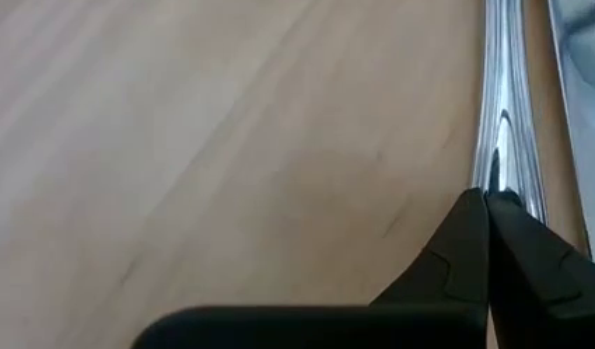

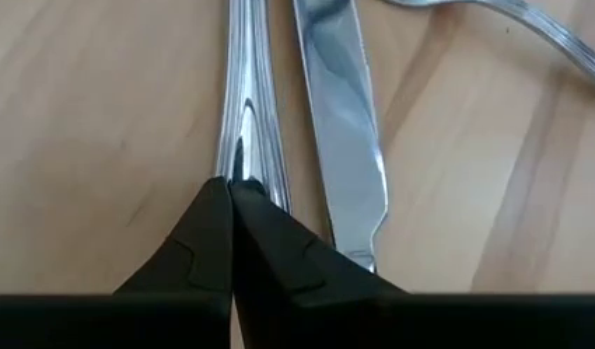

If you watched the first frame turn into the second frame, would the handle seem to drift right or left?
Left
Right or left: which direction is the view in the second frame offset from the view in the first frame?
Right
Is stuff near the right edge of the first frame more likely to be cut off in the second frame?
No
